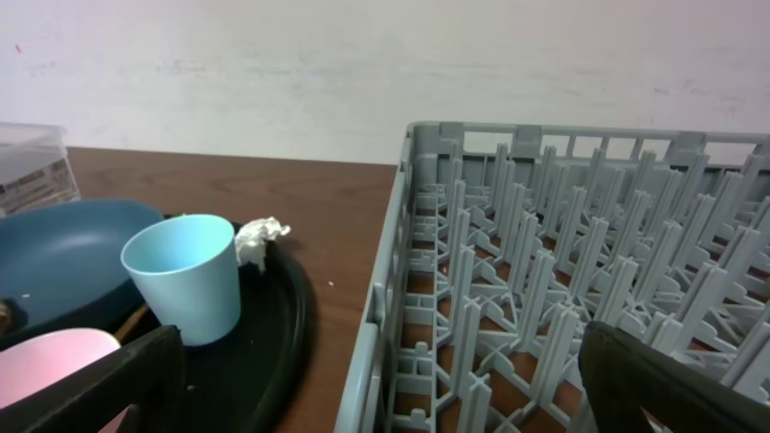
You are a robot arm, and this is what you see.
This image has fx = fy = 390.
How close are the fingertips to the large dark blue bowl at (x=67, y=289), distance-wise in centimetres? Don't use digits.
Forty centimetres
